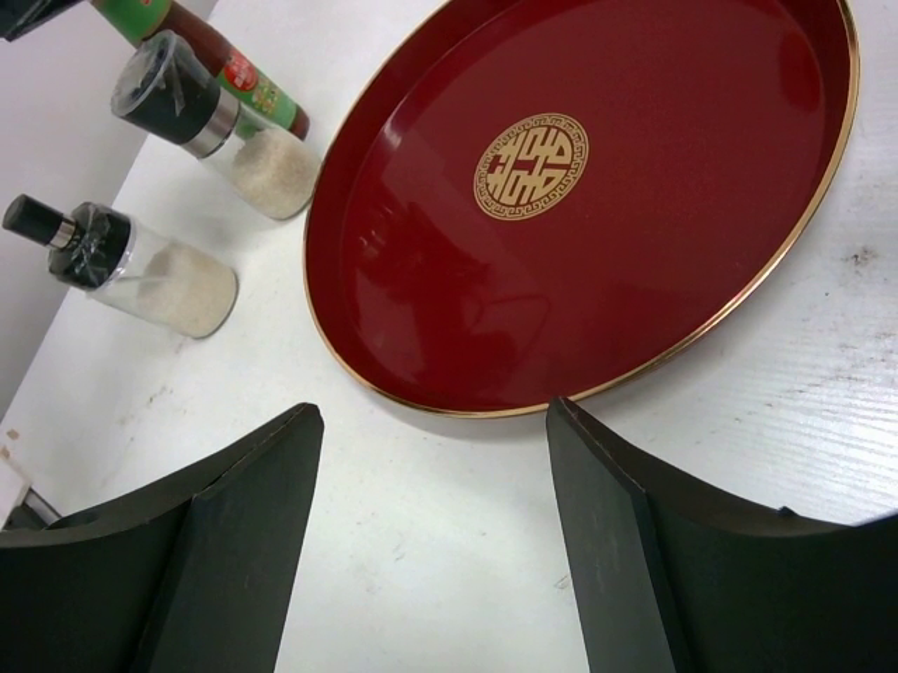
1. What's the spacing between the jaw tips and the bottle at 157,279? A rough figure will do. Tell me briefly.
Measured from the fingertips, the bottle at 157,279 is 31cm away.
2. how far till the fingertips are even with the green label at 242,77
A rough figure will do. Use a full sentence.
Moving straight along its axis, the tool tip reaches the level of the green label at 242,77 after 34cm.
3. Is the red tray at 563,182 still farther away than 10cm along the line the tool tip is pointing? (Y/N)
Y
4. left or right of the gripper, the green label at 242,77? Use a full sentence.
Aligning the TCP with the green label at 242,77 requires a shift to the left.
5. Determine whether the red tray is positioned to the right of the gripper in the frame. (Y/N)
Y
